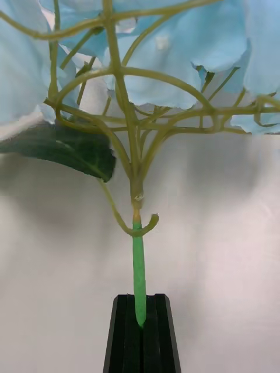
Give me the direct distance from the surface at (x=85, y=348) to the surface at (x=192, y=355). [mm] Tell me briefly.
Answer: roughly 66 millimeters
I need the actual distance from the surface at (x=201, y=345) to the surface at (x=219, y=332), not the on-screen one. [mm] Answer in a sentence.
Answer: It comes to 13 millimeters.
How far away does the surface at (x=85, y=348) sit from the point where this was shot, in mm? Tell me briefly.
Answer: Close to 144 millimeters.
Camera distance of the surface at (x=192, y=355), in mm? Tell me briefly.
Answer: Roughly 134 millimeters.
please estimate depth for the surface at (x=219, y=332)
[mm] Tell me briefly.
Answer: 136 millimeters, roughly.
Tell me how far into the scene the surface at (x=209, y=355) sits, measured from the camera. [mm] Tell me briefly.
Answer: Approximately 135 millimeters.
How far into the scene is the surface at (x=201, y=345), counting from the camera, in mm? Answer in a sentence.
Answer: It's about 134 millimeters away.
